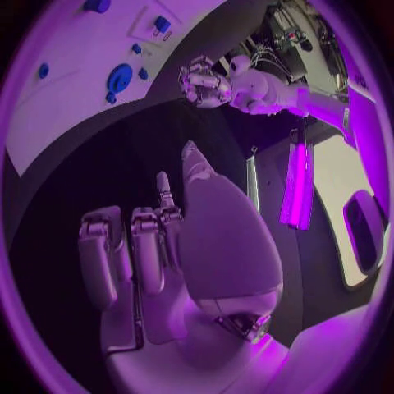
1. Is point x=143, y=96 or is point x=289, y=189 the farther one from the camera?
point x=289, y=189
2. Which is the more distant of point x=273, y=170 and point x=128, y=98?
point x=273, y=170
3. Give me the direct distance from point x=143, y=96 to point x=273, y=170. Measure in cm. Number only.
264.6
